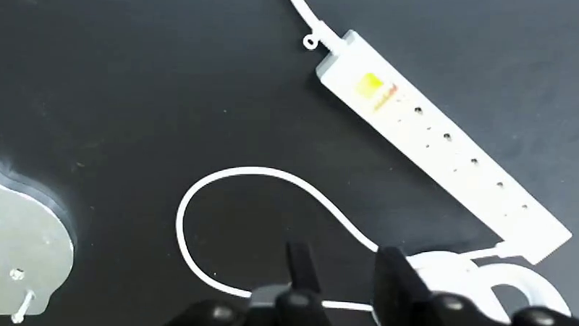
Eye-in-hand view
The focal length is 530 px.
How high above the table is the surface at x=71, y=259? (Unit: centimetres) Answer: Its height is 1.7 centimeters.
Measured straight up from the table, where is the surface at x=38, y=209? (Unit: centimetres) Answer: Its height is 1.8 centimeters.
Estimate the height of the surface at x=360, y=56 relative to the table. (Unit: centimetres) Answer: It's 3.2 centimeters up.
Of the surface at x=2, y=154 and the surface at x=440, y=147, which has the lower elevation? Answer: It's the surface at x=2, y=154.
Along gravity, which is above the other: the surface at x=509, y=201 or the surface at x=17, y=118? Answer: The surface at x=509, y=201 is higher.
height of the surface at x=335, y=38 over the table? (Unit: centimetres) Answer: It's 1.8 centimeters up.
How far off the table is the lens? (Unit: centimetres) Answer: It's 51.0 centimeters up.
